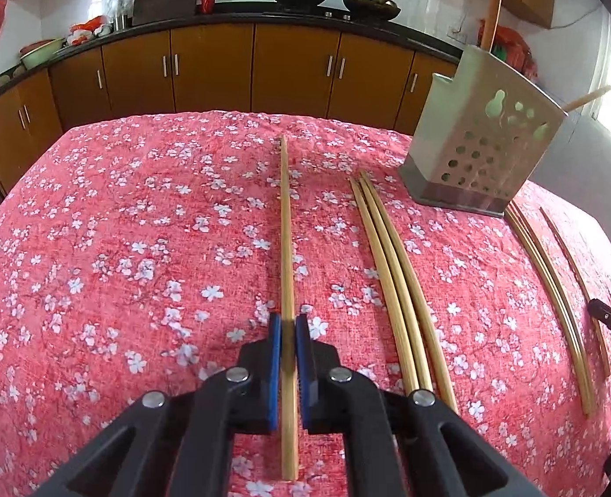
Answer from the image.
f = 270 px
Q: What's the range from the camera to the perforated metal utensil holder at 485,142?
A: About 6.6 inches
Q: depth from camera for the floral red tablecloth at 113,256
A: About 5.3 inches
Q: How far apart, point to point, are the point at 275,99 and the bamboo chopstick at 285,217?
A: About 47.0 inches
